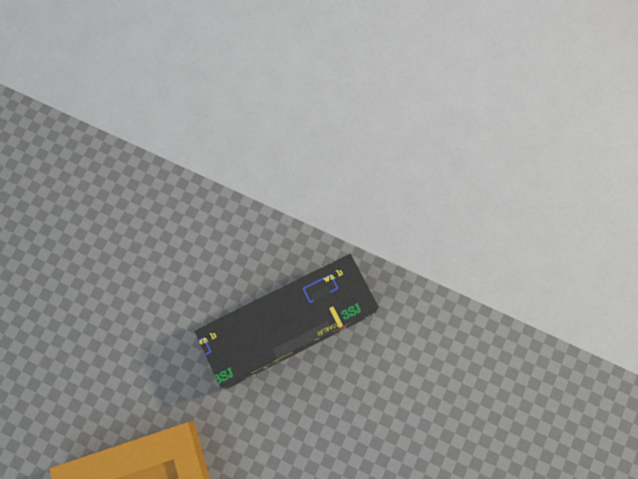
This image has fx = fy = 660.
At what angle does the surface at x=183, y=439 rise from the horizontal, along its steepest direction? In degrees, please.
approx. 0 deg

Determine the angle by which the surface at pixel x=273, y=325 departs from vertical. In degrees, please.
approx. 90 deg

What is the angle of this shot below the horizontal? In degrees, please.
approx. 76 deg

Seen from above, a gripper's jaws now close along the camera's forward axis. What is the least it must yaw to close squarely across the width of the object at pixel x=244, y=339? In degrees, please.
approx. 27 deg

